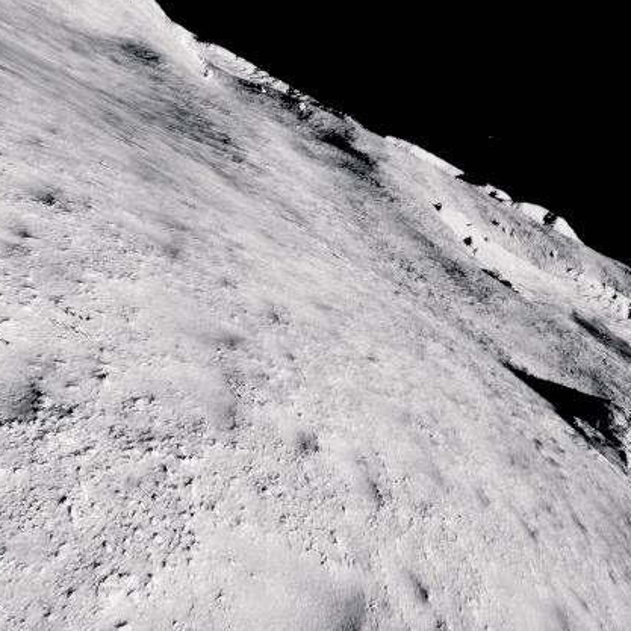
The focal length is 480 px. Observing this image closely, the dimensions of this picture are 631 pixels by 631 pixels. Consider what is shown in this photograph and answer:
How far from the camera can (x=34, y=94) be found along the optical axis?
11808 millimetres

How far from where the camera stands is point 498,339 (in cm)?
4574

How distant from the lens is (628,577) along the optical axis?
9898mm

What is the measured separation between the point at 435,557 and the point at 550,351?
55.0 meters

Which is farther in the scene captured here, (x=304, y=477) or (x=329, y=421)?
(x=329, y=421)

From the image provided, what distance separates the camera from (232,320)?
7622mm

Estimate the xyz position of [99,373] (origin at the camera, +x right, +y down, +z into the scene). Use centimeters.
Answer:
(-205, 55, 436)

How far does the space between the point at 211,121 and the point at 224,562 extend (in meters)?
67.6

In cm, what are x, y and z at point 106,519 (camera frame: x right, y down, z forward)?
(-145, 142, 307)

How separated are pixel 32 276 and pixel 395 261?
48.7 metres

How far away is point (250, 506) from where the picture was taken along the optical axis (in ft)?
13.7

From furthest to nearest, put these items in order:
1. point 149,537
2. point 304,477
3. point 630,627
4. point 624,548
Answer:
point 624,548 → point 630,627 → point 304,477 → point 149,537

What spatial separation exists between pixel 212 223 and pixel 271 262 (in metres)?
1.78

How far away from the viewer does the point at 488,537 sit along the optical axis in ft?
23.1

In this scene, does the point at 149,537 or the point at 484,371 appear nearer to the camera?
the point at 149,537

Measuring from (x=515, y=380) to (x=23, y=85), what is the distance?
87.9 ft

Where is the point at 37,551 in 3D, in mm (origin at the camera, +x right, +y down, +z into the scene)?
(-1657, 1403, 2581)

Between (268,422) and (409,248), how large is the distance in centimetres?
6645

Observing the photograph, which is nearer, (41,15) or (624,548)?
(624,548)

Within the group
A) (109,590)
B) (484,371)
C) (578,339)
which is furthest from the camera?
(578,339)

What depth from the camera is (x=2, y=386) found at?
11.3ft

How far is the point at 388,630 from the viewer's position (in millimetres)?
3994

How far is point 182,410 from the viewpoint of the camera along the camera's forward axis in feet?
15.5
